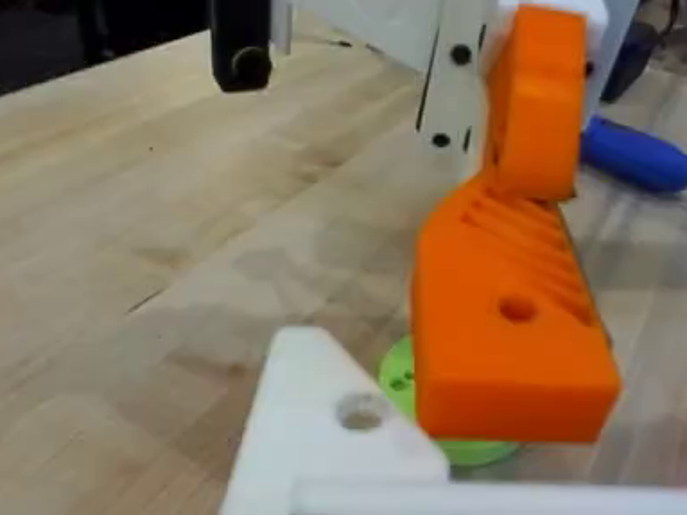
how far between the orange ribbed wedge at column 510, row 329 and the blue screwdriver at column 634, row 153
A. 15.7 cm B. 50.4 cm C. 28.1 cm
B
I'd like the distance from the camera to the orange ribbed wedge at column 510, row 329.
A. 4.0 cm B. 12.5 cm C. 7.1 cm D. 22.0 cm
B
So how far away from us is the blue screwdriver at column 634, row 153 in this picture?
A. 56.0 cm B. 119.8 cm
A
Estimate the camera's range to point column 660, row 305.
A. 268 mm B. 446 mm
B
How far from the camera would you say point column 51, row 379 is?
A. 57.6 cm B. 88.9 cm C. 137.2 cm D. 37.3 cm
D
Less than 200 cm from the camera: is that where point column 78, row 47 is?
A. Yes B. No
B
